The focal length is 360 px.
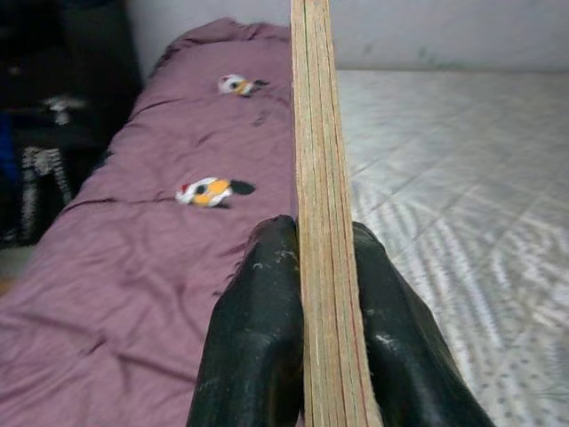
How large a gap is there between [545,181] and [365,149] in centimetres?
36.7

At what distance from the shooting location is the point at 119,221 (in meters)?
0.60

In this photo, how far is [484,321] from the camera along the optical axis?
47.5 centimetres

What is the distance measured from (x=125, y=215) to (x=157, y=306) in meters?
0.22

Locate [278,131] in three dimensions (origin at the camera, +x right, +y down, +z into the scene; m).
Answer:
(-0.021, -0.187, 0.828)

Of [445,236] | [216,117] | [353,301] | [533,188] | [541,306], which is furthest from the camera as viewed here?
[216,117]

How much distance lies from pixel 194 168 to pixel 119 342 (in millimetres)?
389

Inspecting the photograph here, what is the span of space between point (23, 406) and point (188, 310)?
0.18 meters

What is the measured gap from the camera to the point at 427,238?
0.60 metres

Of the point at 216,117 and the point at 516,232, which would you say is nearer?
the point at 516,232

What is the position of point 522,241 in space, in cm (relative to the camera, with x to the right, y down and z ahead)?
(38.6, 4.6, 59.4)

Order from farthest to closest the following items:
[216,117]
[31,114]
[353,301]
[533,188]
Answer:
[31,114] > [216,117] > [533,188] > [353,301]

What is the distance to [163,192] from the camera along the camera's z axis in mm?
667

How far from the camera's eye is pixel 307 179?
78 mm

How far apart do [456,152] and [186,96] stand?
0.69 meters

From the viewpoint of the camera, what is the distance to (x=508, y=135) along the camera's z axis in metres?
0.88

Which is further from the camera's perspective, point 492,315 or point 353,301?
point 492,315

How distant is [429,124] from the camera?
3.043ft

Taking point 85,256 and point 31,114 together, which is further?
point 31,114

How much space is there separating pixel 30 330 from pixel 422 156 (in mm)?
765

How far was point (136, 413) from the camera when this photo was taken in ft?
1.20

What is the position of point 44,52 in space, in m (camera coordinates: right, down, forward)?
(-0.613, -0.407, 0.911)

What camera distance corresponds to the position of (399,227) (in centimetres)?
62.2
